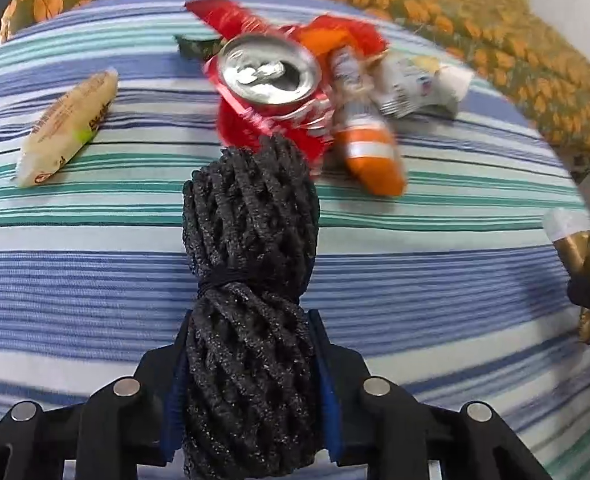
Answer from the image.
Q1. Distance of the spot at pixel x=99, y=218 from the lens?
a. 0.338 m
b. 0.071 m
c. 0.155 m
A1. c

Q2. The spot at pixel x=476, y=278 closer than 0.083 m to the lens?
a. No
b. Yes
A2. a

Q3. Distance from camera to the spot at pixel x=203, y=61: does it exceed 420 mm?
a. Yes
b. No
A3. b

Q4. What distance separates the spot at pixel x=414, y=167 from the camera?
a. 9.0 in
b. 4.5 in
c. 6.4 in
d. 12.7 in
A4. a

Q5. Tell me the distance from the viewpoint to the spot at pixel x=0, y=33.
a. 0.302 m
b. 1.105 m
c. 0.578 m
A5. a

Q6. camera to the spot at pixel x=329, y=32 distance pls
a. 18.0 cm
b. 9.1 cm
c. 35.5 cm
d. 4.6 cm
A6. a

